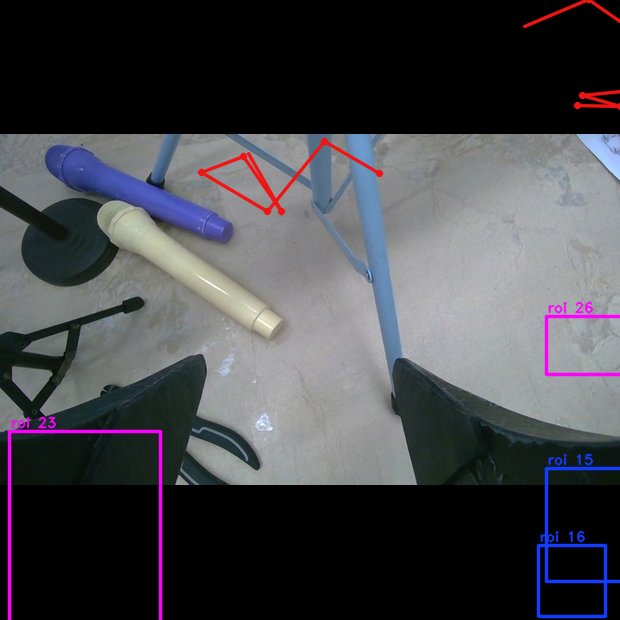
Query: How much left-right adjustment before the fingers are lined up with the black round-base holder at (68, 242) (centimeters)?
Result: 27.4 cm left.
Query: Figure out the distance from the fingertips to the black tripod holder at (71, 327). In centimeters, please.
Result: Approximately 26.3 cm.
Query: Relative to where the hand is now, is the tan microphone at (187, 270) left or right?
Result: Left.
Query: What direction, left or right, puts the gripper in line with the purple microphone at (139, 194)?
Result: Left.
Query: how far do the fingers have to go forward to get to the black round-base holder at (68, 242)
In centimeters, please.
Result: Approximately 21.4 cm.
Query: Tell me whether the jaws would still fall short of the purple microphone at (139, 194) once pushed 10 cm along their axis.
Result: Yes.
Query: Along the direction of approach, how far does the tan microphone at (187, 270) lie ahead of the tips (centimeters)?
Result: Approximately 16.4 cm.
